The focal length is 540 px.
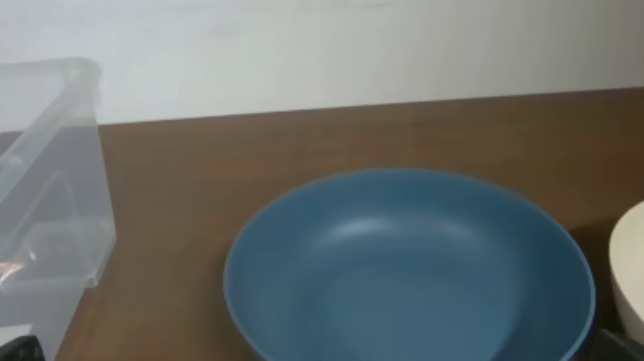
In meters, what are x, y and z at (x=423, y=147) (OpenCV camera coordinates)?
(0.098, -0.032, 0.526)

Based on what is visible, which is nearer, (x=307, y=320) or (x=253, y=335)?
(x=253, y=335)

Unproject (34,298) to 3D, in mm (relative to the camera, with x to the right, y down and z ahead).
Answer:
(-159, 65, 294)

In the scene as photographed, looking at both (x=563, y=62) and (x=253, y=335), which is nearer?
(x=253, y=335)

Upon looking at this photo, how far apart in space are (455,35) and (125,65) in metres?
0.37

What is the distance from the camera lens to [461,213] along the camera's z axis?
37.6 cm

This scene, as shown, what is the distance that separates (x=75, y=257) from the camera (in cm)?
34.6

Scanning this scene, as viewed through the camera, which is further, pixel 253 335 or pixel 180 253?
pixel 180 253

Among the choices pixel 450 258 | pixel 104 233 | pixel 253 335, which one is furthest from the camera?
pixel 104 233

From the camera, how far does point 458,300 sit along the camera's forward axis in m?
0.34

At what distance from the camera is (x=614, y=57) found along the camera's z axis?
24.10 inches

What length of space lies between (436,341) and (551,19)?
427mm

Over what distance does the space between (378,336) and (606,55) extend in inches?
18.56

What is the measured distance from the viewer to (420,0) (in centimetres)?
57.4

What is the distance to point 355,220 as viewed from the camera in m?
0.39

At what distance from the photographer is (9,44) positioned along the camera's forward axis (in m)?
0.58

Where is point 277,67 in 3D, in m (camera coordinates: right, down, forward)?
(-0.051, -0.127, 0.604)

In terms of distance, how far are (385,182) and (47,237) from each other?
22.2 cm

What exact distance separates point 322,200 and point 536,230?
140 millimetres

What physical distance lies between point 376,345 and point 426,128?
0.988ft

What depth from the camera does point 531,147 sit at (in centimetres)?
51.4

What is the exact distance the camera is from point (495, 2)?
22.75 inches

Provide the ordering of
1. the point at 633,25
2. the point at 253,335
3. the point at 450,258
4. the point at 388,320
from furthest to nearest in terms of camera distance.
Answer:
the point at 633,25, the point at 450,258, the point at 388,320, the point at 253,335
